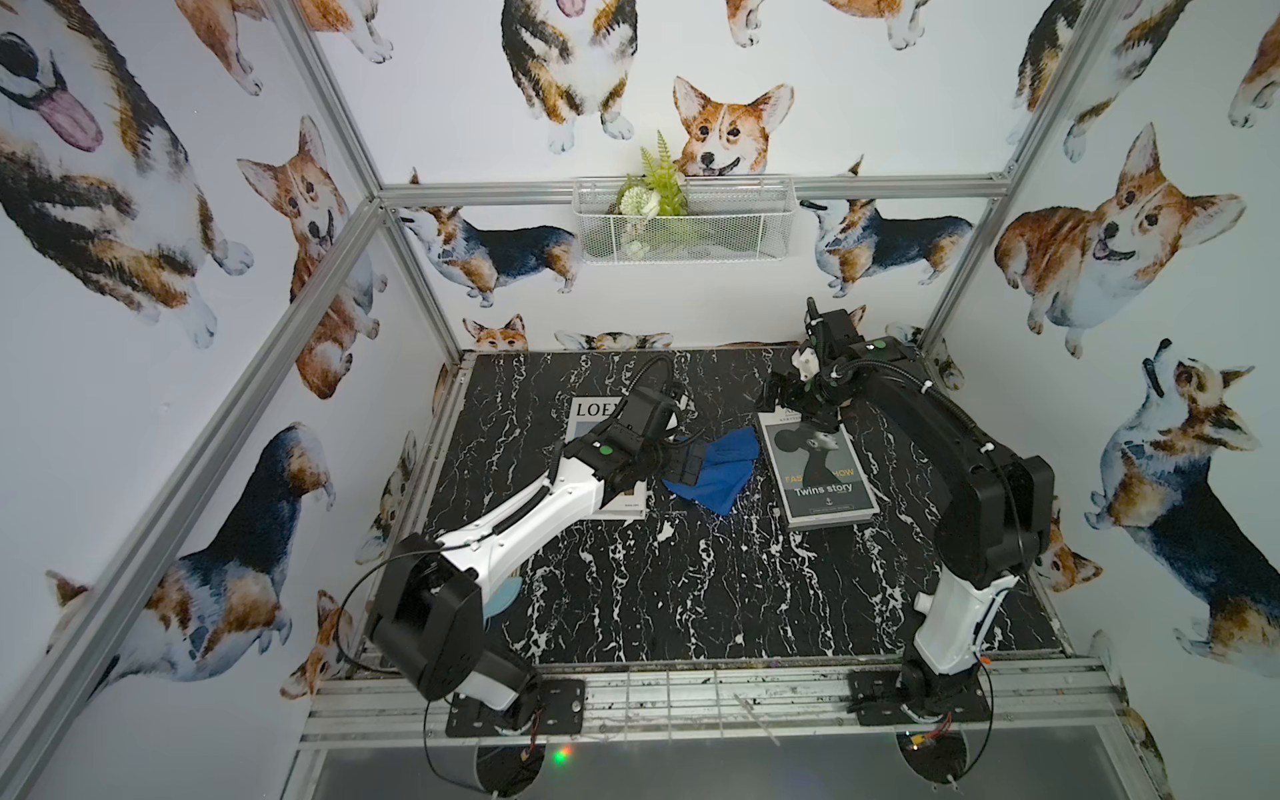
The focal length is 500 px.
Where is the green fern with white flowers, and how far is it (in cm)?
(659, 193), 83.3 cm
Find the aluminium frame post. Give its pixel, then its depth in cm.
(1005, 183), 93.6 cm
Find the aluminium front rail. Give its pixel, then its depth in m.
(1054, 694), 0.776 m
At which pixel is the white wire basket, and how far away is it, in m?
(754, 217), 0.856 m
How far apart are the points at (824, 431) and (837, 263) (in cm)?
45.9
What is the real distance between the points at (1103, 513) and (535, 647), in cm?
93.4
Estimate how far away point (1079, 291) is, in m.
0.833
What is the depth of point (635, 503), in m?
0.928
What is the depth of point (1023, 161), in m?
0.901
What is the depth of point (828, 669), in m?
0.796
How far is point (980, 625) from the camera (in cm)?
59.0
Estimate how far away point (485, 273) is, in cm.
109.8
